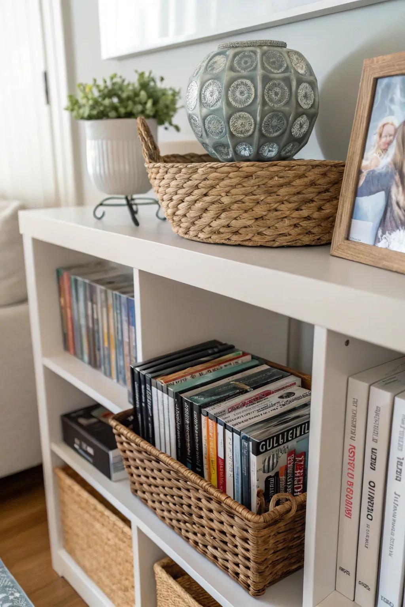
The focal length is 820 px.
- true width of the gray ceramic sphere vase (meters): 0.22
- true width of the rectangular wicker basket at (217, 513) (meters): 0.41
- true width of the white ceramic planter (meters): 0.16
- the oval woven basket at (245, 198) vs the black box on shelf closest: oval woven basket
- the white ceramic planter depth (from camera) (meters): 1.80
